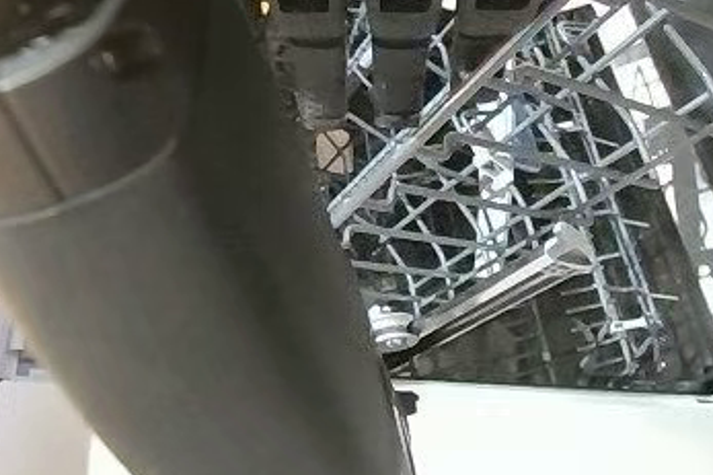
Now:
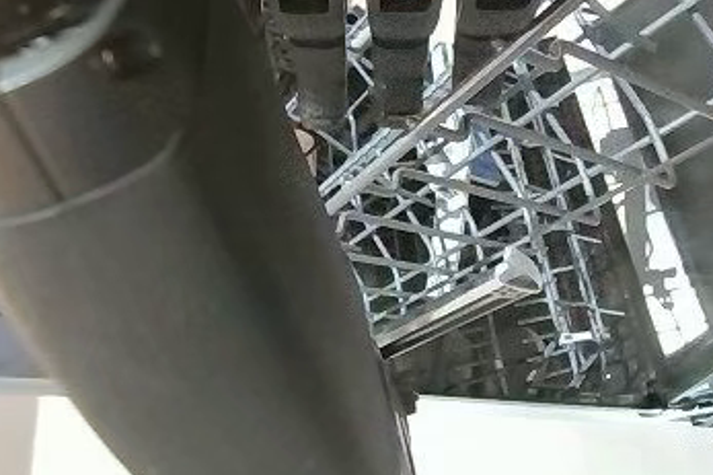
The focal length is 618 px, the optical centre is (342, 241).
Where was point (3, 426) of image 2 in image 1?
[60, 419]
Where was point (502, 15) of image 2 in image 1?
on the gripper
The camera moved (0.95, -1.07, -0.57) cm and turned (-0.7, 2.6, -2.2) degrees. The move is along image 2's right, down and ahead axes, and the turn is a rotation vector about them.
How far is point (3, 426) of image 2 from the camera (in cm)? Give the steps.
Match in image 1: (60, 419)
Lens distortion: small
Without the rotation = (60, 419) rotated by (0.7, -2.6, 2.2) degrees = (20, 403)
Parallax in y = 403 - 426 = -23 px
Pixels from centre = 403 - 241 = 162 px
Depth = (focal length * move down - pixels from centre * move ahead) / parallax = (618 * (-1.07) - 162 * (-0.57)) / (-23) = (-661.26 - (-92.34)) / (-23) = -568.92 / (-23) = 24.7 cm
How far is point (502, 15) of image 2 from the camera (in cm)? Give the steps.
Match in image 1: it moves with the camera, so can't triangulate
Depth by eye ≈ 12.3 cm
